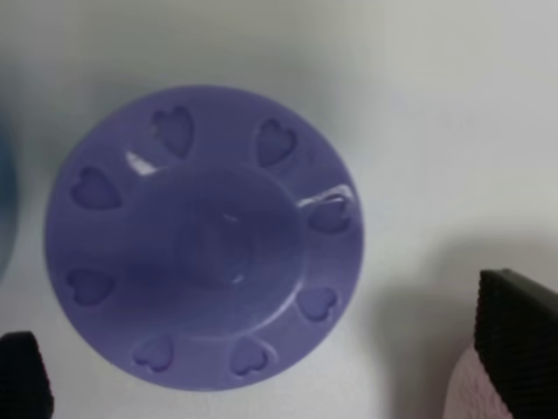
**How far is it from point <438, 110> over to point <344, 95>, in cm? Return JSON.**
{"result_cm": 3.2}

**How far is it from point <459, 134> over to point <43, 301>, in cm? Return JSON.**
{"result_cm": 14.3}

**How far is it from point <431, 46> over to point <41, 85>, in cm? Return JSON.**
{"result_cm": 11.9}

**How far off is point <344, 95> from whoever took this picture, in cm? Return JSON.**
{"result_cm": 16.7}

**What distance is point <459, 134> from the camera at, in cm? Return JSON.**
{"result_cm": 17.4}

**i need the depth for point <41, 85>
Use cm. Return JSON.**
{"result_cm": 15.4}

